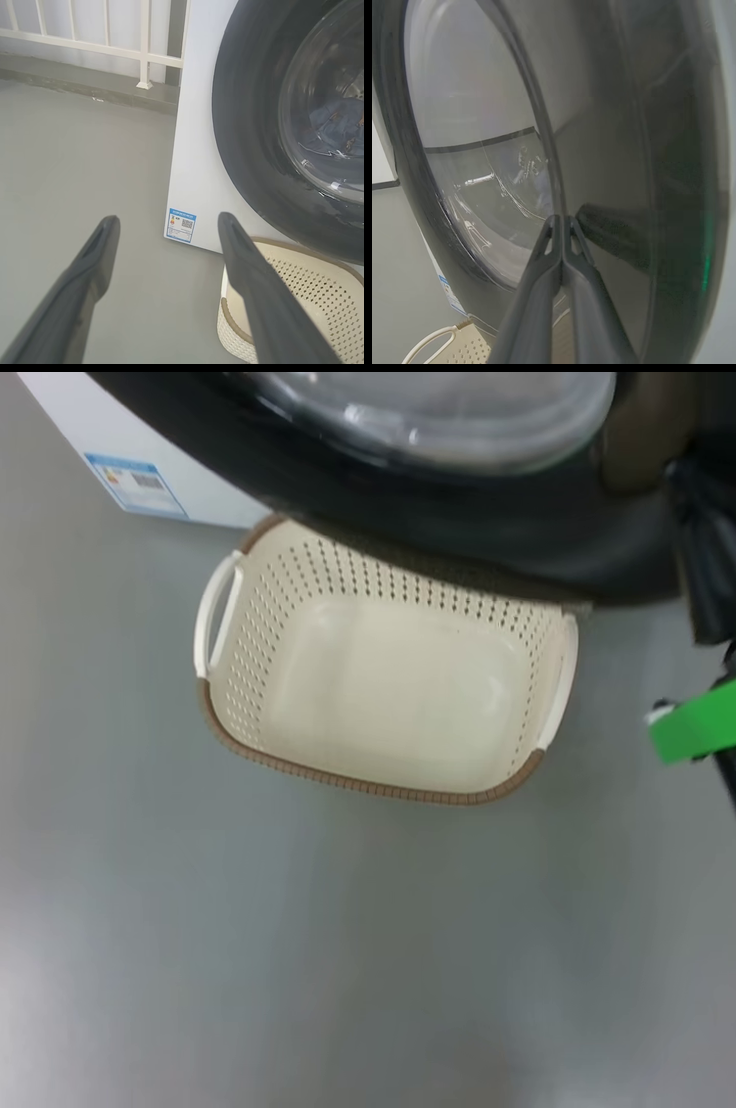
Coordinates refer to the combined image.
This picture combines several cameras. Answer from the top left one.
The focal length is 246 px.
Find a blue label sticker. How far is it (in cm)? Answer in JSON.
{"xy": [180, 224], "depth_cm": 58.0}
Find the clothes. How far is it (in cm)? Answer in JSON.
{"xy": [344, 126], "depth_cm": 47.0}
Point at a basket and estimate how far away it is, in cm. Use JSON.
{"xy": [307, 298], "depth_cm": 53.0}
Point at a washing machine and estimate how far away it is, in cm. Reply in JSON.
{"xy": [196, 152], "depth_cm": 45.6}
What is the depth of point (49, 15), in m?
1.062
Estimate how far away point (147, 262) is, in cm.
57.5
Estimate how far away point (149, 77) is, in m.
1.167
